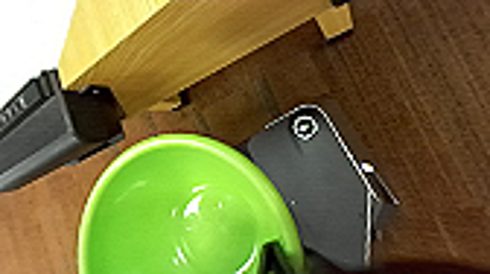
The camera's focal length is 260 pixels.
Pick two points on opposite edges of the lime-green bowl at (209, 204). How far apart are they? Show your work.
Real size ≈ 11.6 cm
Endpoints: (86, 204), (284, 204)
Size in pixels = 284 − 86 = 198 px
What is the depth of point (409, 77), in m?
0.769
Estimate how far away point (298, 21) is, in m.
0.248
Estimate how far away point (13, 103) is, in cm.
25.9
